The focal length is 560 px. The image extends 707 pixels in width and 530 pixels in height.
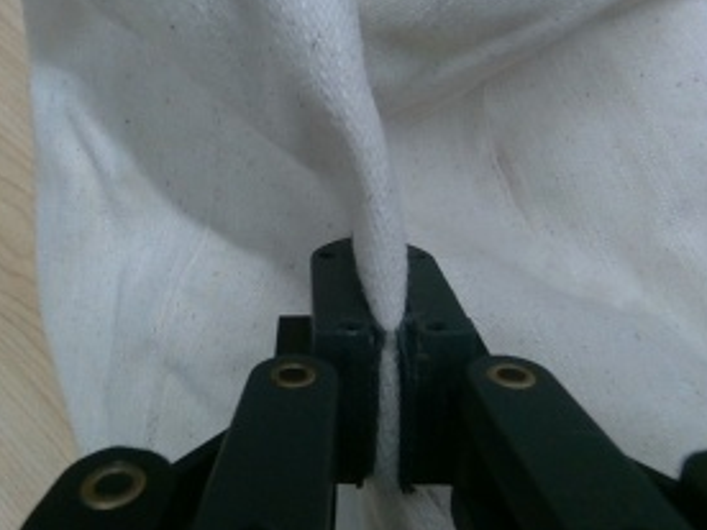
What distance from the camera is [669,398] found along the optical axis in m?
0.159

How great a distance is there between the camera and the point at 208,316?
0.155m

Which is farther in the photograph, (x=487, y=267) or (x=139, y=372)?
(x=487, y=267)

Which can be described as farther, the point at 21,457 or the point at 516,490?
the point at 21,457

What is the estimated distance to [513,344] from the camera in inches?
6.46

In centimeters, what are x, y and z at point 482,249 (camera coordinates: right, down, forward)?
(4.0, -0.5, 17.7)

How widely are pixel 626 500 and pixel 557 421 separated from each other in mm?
13

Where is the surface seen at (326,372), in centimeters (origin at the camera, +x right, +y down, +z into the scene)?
(-0.4, 1.4, 7.3)

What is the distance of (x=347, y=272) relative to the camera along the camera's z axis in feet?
0.319

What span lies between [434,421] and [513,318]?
9.3 cm

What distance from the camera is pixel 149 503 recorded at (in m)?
0.053

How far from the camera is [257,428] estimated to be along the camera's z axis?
62 mm

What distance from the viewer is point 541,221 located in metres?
0.180

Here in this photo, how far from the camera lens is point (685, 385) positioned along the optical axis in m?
0.162

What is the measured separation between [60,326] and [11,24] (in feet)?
0.359

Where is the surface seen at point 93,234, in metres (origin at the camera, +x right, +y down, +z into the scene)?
(-0.078, -0.009, 0.162)

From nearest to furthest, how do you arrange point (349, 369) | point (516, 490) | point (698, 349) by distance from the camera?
point (516, 490), point (349, 369), point (698, 349)

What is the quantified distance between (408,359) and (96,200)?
0.123m

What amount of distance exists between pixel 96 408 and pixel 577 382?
0.437 feet

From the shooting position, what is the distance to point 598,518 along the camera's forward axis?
5.1 centimetres

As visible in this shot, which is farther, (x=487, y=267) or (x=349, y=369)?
(x=487, y=267)

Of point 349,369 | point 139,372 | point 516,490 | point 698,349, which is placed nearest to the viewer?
point 516,490

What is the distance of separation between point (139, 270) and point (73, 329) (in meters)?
0.025
